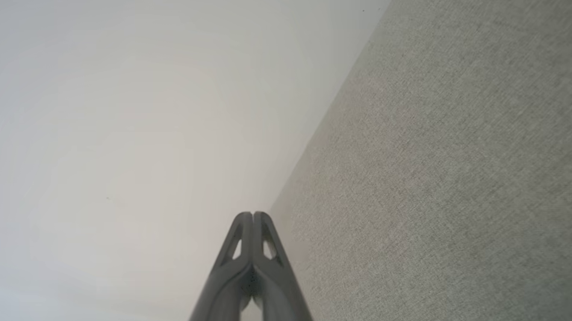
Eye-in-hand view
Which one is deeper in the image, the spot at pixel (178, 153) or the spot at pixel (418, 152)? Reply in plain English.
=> Looks like the spot at pixel (178, 153).
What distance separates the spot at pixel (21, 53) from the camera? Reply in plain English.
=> Close to 472 millimeters.
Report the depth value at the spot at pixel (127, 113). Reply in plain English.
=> Its depth is about 589 millimeters.
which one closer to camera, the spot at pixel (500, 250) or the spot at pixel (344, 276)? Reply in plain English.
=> It looks like the spot at pixel (500, 250) is nearer.
